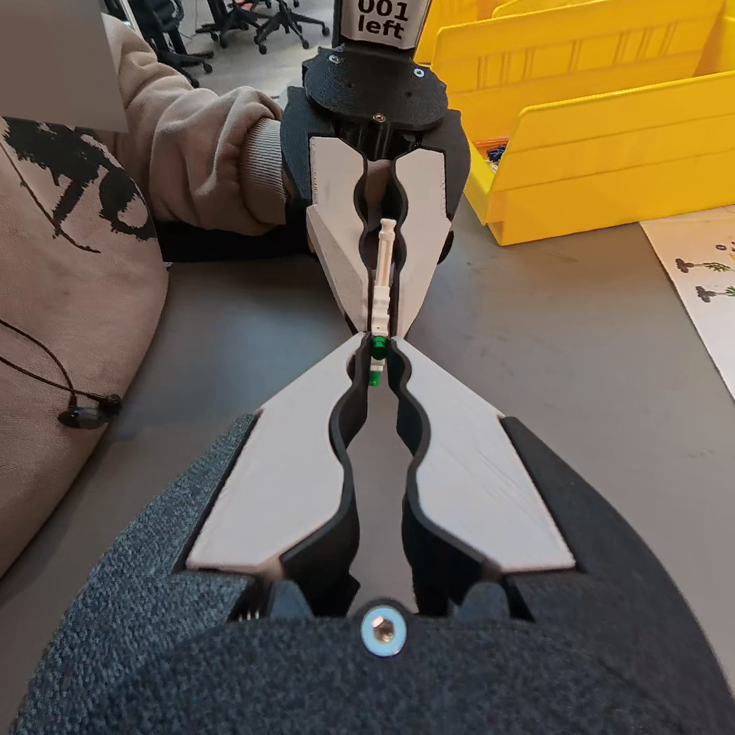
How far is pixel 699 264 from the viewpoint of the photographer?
0.274 m

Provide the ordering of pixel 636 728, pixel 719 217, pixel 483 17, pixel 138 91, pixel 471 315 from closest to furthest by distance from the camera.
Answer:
pixel 636 728 < pixel 471 315 < pixel 719 217 < pixel 138 91 < pixel 483 17

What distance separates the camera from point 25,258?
0.222m

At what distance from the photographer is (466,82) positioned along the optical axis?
1.291 ft

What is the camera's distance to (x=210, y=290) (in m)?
0.331

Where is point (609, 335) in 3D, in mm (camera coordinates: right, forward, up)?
(156, 245, 20)

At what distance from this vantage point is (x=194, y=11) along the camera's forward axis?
165.87 inches

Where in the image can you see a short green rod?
(377,352)

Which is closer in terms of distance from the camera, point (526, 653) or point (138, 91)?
point (526, 653)

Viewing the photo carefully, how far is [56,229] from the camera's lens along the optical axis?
24.4cm

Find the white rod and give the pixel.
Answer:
(384, 267)

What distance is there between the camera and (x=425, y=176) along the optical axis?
0.621 feet

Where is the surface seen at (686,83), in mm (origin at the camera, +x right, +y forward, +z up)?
(189, 228, 167)

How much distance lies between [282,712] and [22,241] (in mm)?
273

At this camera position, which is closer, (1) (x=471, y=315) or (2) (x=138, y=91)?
(1) (x=471, y=315)

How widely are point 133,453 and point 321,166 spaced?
0.637 ft

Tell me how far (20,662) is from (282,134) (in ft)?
0.865

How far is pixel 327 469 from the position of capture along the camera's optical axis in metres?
0.081

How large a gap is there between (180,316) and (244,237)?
0.089 meters
